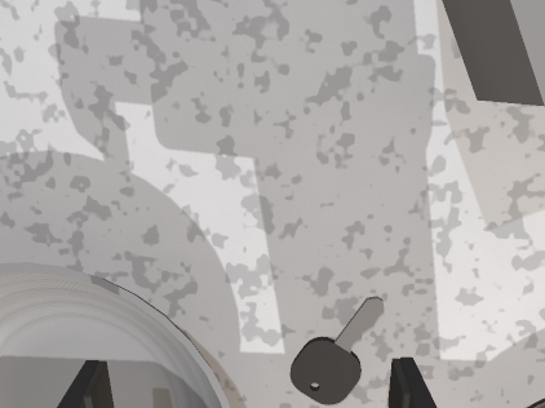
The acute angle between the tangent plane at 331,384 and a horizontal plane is 0°.
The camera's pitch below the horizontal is 77°.
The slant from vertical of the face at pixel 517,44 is 0°.
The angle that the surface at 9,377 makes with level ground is 0°.
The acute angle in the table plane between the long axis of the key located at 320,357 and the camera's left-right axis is 58°.
